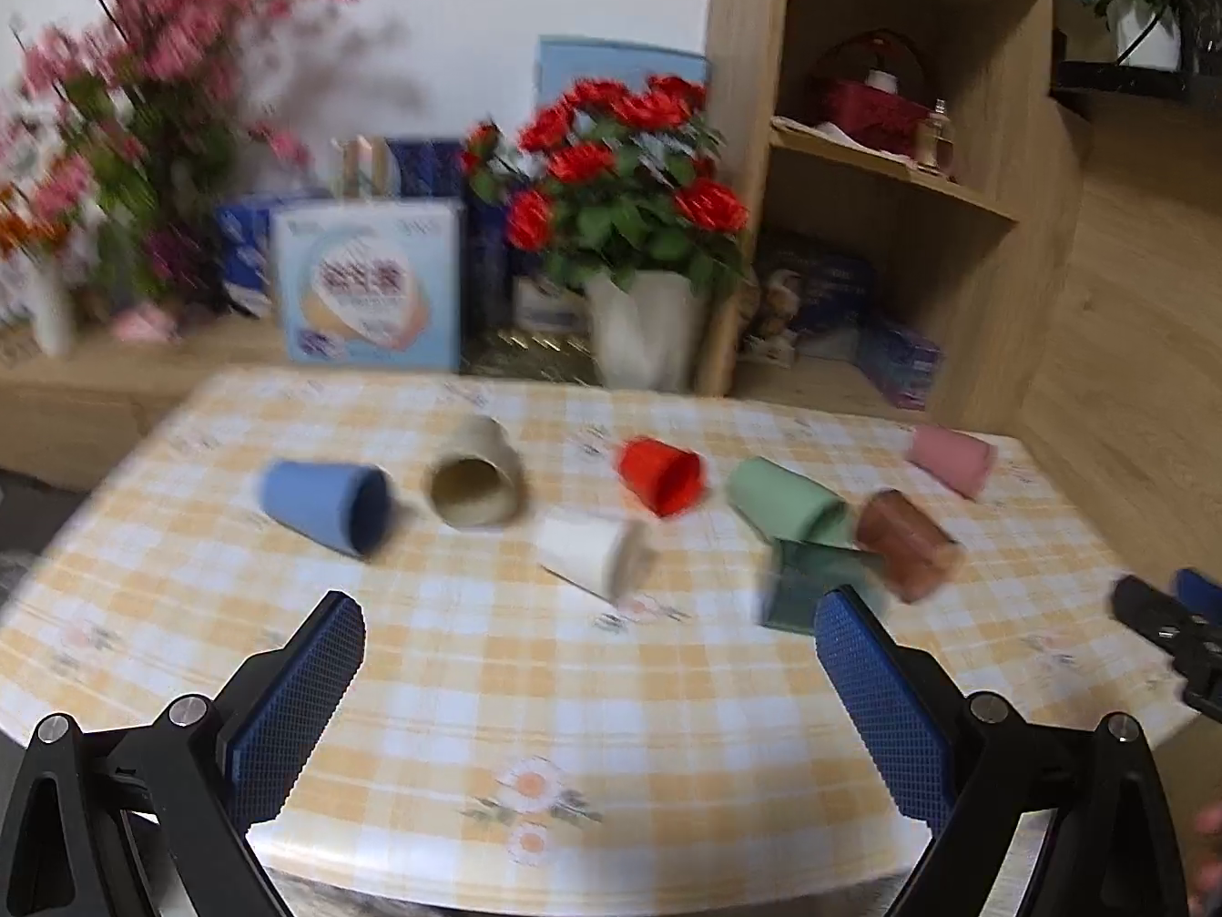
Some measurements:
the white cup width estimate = 5.8 cm
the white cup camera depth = 38.4 cm
